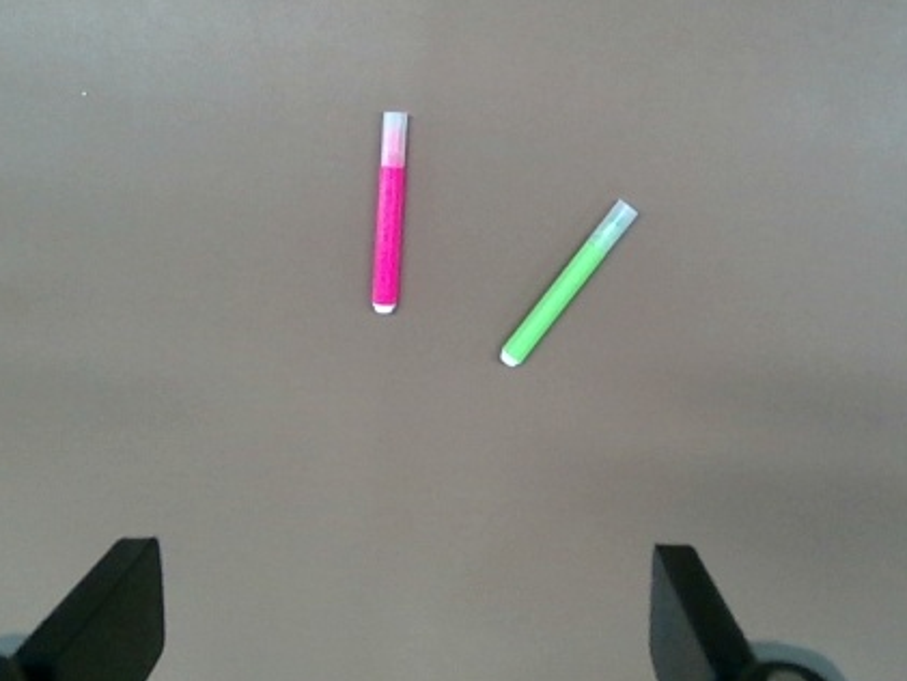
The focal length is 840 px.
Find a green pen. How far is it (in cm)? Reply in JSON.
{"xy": [567, 283], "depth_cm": 55.1}
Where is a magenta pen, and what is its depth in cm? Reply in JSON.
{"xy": [391, 242], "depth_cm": 55.4}
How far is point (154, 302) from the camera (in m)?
0.576
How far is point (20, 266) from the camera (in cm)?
57.6
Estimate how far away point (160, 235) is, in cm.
56.9
